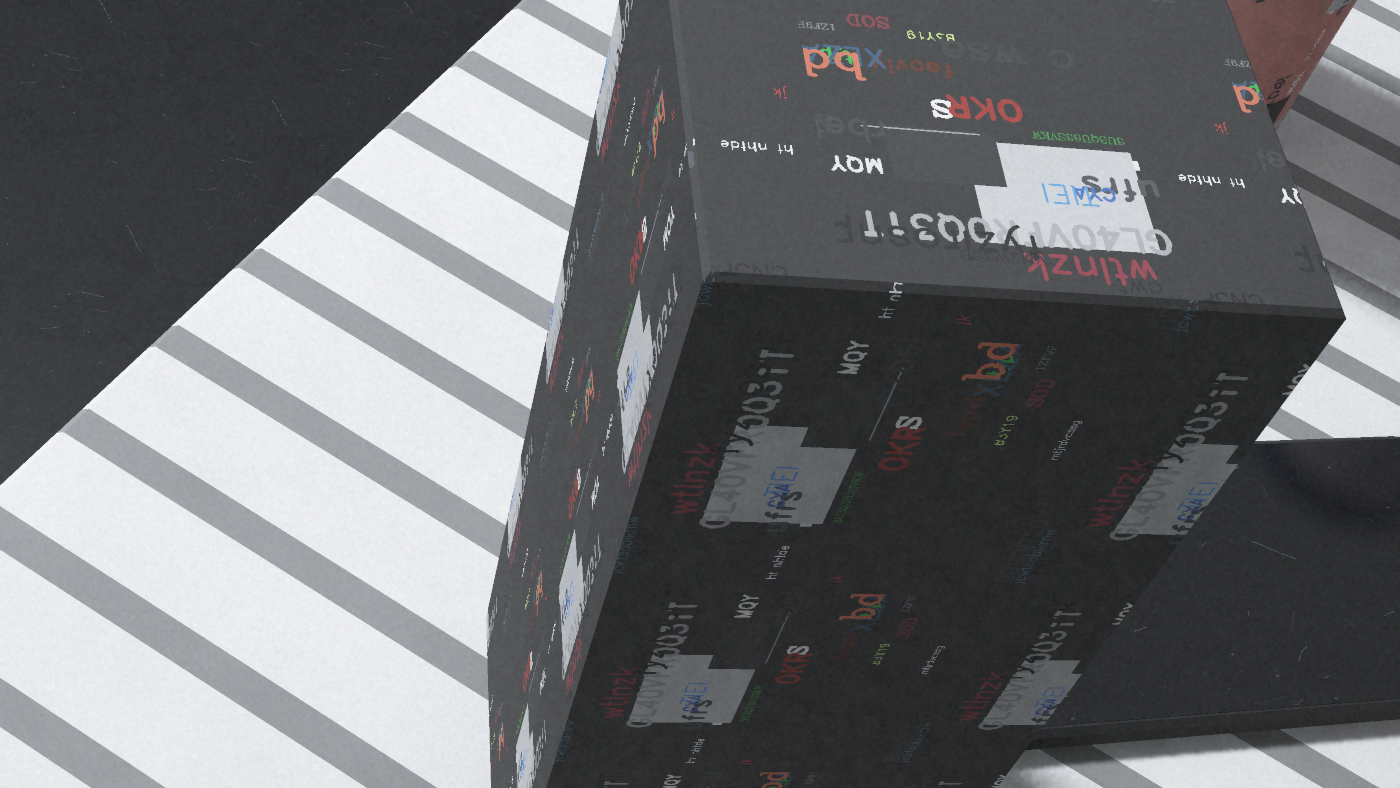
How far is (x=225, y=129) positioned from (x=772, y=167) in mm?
1592

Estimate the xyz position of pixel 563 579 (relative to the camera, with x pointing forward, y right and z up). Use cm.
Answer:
(28.7, -2.1, -2.8)

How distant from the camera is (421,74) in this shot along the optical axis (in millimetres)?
1815

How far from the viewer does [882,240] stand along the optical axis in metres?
0.206

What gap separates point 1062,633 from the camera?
0.884ft

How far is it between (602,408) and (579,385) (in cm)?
2.2

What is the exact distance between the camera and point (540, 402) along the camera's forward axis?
32.3 cm

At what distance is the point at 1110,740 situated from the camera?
15.84 inches

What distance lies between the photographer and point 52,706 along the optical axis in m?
0.363

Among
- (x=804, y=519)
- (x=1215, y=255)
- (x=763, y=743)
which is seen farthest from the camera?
(x=763, y=743)

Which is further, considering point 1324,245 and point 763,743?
point 1324,245

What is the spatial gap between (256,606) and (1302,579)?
9.21 inches

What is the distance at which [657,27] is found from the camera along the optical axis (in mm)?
230

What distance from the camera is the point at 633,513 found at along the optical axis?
0.233 metres

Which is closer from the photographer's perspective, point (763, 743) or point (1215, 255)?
point (1215, 255)

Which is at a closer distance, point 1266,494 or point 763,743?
point 763,743

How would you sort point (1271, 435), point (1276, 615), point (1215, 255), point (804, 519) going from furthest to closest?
1. point (1271, 435)
2. point (1276, 615)
3. point (804, 519)
4. point (1215, 255)

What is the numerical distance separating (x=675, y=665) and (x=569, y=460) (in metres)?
0.038

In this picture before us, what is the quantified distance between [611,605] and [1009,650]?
61 mm

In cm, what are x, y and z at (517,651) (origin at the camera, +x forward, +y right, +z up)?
(33.8, -3.3, -4.6)

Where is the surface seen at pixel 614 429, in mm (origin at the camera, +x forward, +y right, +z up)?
(248, -11, -5)

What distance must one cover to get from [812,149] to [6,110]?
1619mm

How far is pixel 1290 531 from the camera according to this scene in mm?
440
